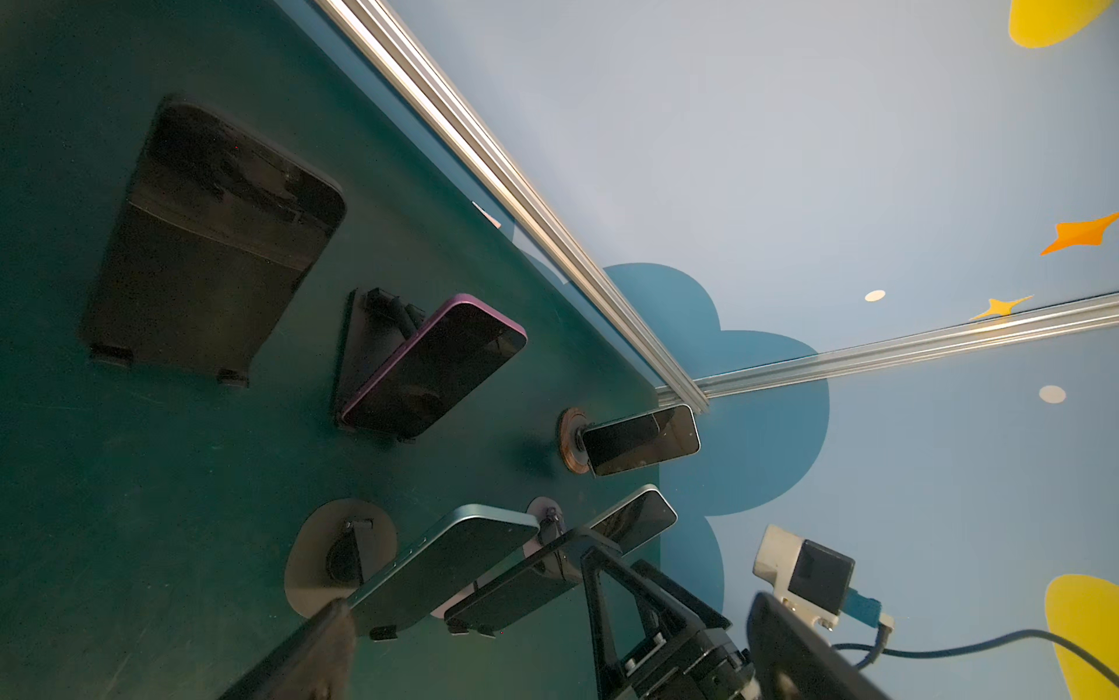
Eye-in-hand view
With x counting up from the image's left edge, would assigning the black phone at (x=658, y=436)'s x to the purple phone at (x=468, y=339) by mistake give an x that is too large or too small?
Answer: too large
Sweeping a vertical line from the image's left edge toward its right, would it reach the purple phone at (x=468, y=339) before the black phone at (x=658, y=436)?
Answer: yes
